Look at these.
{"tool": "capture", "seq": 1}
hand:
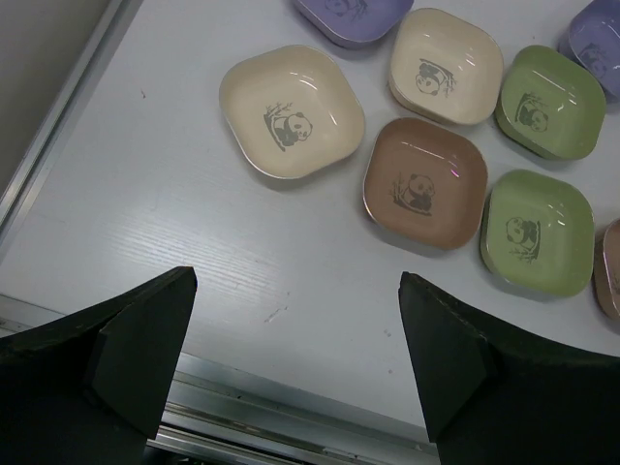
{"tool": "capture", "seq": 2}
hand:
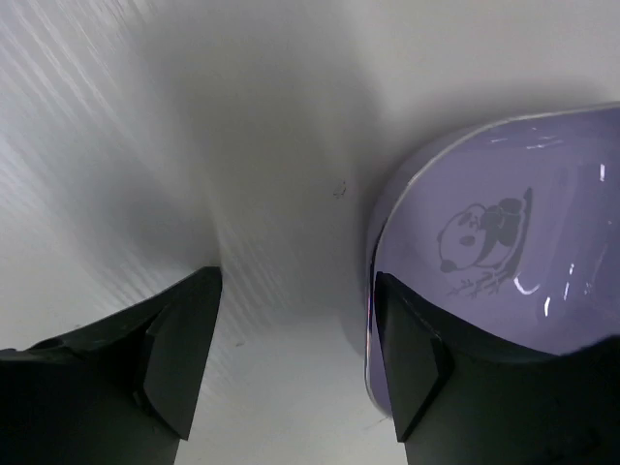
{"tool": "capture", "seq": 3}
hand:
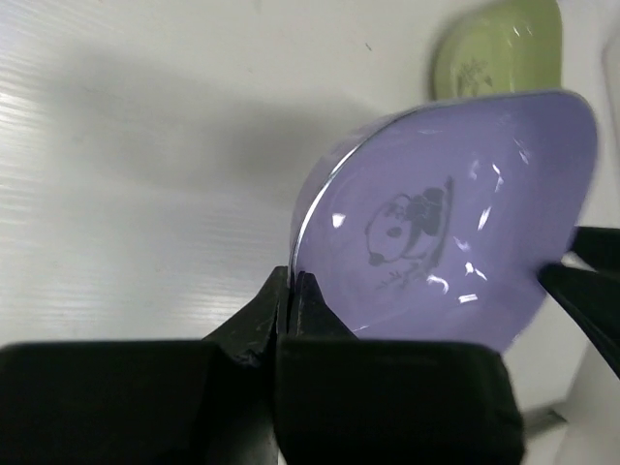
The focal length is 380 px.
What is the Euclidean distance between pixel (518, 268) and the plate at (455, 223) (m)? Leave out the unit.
0.043
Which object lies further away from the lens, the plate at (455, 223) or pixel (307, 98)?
pixel (307, 98)
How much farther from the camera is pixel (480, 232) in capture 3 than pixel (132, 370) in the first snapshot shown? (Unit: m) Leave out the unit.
0.094
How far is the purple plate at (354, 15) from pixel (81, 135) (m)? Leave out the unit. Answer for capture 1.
0.355
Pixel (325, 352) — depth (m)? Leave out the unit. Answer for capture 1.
0.399
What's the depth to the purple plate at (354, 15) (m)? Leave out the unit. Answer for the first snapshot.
0.483
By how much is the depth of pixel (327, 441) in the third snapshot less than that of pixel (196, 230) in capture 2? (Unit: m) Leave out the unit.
0.112
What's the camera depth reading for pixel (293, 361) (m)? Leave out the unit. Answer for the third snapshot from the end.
0.391
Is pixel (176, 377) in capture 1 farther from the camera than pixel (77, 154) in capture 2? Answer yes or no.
Yes
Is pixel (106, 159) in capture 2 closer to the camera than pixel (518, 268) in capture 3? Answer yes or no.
Yes
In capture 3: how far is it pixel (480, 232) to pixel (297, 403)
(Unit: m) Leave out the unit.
0.186
